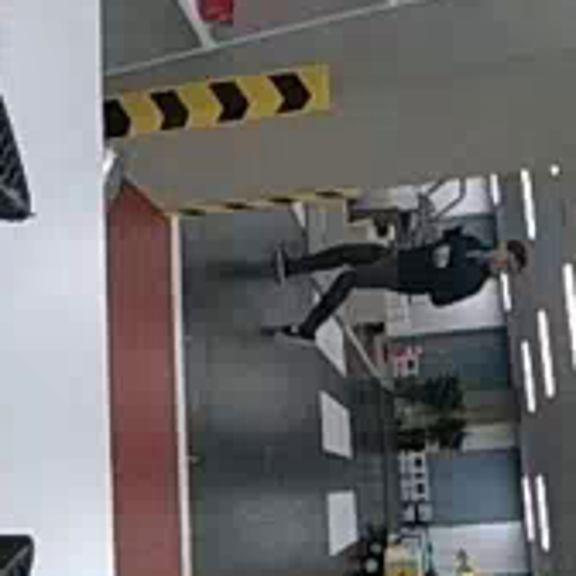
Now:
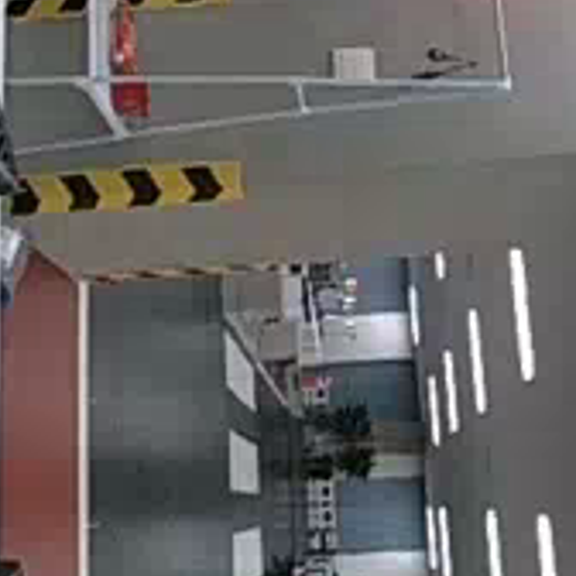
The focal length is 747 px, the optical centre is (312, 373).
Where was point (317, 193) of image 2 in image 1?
[407, 95]
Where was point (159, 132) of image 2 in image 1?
[247, 39]
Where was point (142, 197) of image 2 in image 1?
[230, 110]
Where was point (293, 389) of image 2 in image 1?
[382, 359]
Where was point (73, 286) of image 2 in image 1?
[165, 224]
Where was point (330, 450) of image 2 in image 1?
[422, 423]
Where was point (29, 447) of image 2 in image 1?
[129, 374]
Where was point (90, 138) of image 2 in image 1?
[178, 52]
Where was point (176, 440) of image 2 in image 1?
[269, 391]
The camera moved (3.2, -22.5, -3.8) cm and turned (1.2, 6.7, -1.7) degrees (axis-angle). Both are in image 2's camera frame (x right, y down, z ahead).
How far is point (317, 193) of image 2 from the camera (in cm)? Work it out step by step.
Match in image 1: (407, 95)
Lens distortion: small
With the camera's turn undone = (407, 95) rotated by (-1.2, -6.7, 1.7) degrees = (327, 117)
Disparity in y = 117 - 193 = -76 px
Pixels from centre = 117 - 373 = -256 px
Depth = (focal length * move down - pixels from centre * move ahead) / disparity = (747 * (-22.5) - (-256) * (-3.8)) / (-76) = (-16807.5 - 972.8) / (-76) = -17780.3 / (-76) = 234.0 cm
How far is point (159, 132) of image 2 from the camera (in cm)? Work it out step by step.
Match in image 1: (247, 39)
Lens distortion: small
With the camera's turn undone = (247, 39) rotated by (-1.2, -6.7, 1.7) degrees = (169, 49)
Disparity in y = 49 - 132 = -83 px
Pixels from centre = 49 - 373 = -324 px
Depth = (focal length * move down - pixels from centre * move ahead) / disparity = (747 * (-22.5) - (-324) * (-3.8)) / (-83) = (-16807.5 - 1231.2) / (-83) = -18038.7 / (-83) = 217.3 cm
